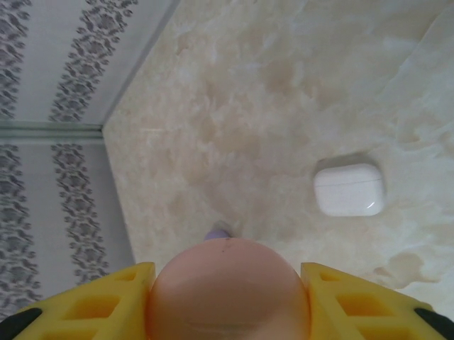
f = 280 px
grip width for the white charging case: 6 cm
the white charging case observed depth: 23 cm
